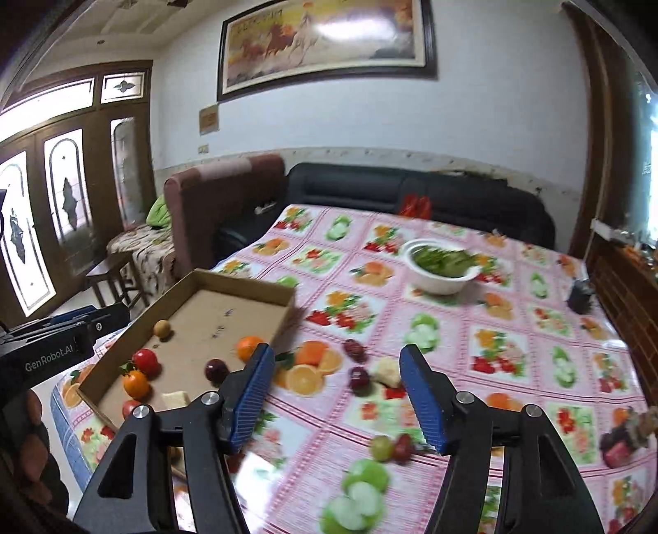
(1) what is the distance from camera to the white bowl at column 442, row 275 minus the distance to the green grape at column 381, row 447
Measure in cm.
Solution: About 22.6 centimetres.
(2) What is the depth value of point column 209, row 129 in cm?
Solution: About 195.8 centimetres.
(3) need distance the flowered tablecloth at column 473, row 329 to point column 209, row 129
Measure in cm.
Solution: About 270.8 centimetres.
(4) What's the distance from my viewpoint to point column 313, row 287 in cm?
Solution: About 44.5 centimetres.
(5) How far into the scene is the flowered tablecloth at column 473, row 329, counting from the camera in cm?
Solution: About 34.7 centimetres.
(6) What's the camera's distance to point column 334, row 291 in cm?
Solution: About 43.4 centimetres.
